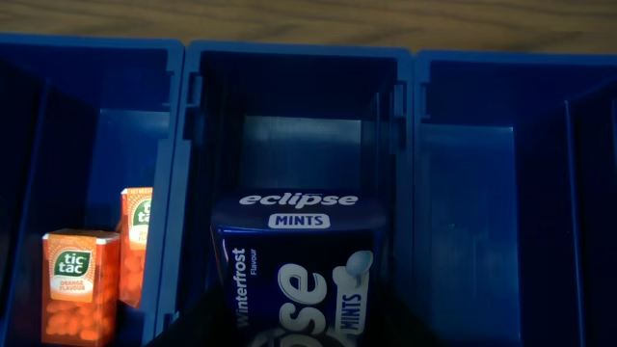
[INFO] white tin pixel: not in frame
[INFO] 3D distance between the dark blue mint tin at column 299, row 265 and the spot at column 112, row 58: 14 cm
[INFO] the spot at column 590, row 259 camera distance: 15 cm
